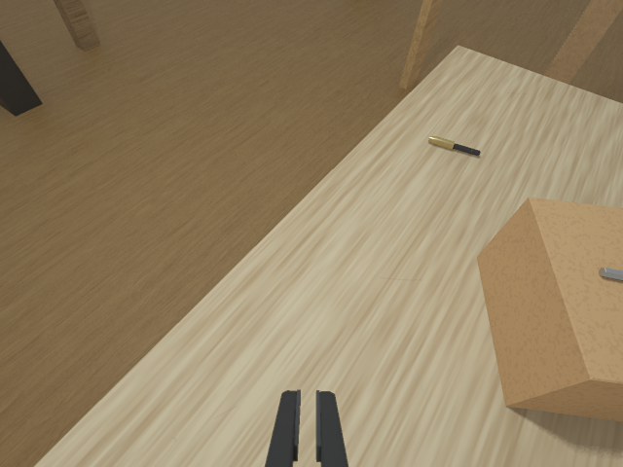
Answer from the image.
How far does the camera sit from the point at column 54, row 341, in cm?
112.8 centimeters
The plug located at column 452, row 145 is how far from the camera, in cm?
38.4 centimeters
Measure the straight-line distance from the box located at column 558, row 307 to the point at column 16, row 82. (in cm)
233.5 centimeters
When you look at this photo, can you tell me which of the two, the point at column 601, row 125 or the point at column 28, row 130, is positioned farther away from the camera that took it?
the point at column 28, row 130
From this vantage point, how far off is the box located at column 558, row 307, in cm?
19.7 centimeters
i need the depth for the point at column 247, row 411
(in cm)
22.7 centimeters
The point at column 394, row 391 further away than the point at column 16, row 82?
no
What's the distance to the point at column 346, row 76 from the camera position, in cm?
214.2 centimeters
